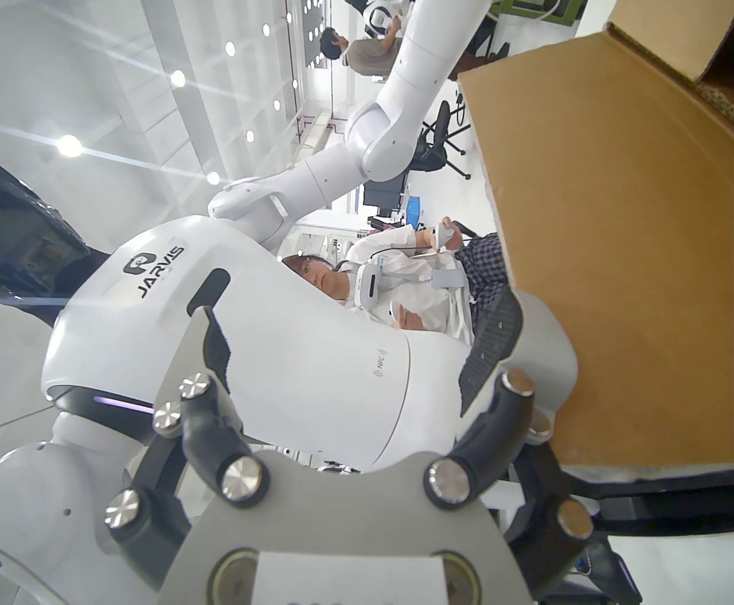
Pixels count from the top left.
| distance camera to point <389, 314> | 93.2 cm. |
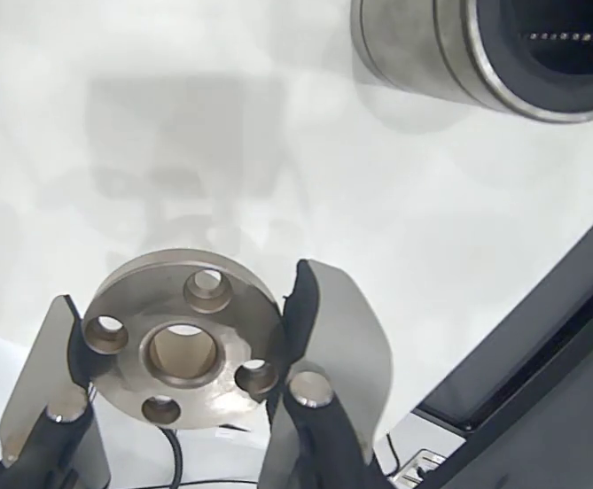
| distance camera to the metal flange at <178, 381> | 10.7 cm. |
